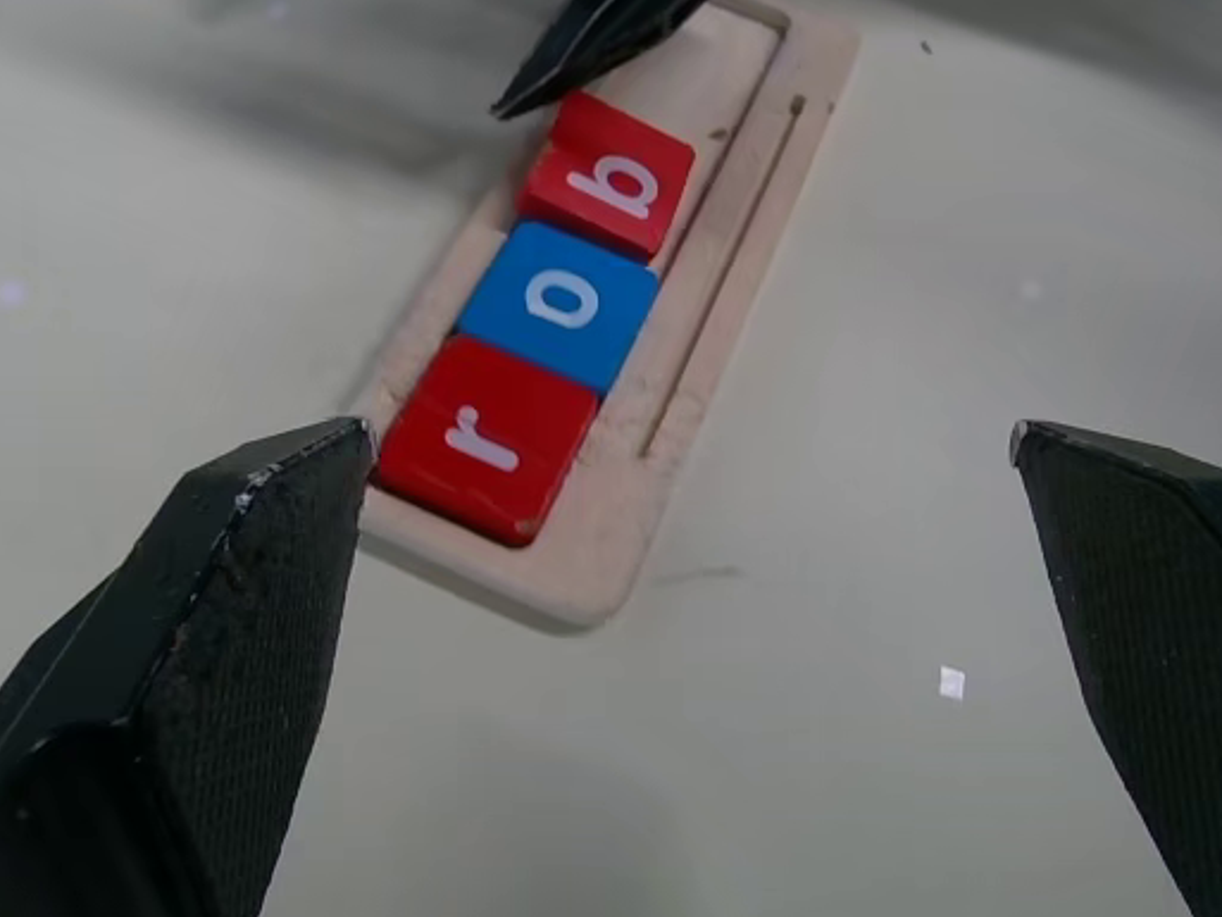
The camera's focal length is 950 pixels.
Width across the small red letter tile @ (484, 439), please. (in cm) ~3.0 cm
